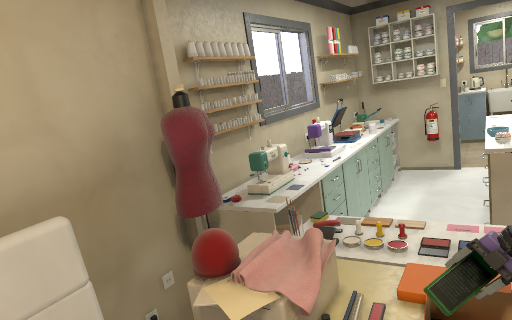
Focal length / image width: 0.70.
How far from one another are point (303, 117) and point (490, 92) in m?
4.04

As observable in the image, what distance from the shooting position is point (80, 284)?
4.621 feet

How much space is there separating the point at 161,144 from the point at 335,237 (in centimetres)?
115.6

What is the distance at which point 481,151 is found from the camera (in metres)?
5.76

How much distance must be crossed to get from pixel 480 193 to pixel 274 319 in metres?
3.88

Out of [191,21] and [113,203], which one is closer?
[113,203]

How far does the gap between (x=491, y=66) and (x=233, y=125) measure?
19.378 feet

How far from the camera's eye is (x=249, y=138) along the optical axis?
3.01 metres

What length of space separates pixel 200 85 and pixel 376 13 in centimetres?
371.0

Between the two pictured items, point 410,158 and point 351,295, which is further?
point 410,158

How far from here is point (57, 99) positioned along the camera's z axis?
66.26 inches

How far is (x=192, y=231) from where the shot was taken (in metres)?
2.34

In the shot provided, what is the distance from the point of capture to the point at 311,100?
4.18m

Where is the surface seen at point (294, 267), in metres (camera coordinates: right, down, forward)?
(0.121, 0.337, 1.141)

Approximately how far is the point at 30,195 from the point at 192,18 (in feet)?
5.02

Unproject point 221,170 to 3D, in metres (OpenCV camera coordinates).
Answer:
(-0.255, 0.078, 2.689)

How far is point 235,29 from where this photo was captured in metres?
2.88

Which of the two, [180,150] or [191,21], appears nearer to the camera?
[180,150]

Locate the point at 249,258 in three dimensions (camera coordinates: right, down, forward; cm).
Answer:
(-2.1, 31.6, 116.8)

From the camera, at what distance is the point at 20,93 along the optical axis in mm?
1551

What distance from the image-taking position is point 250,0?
3.08 metres

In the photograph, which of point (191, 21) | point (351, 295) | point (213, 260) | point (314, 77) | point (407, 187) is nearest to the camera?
point (213, 260)

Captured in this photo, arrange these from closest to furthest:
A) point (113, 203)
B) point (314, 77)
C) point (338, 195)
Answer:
point (113, 203) < point (338, 195) < point (314, 77)
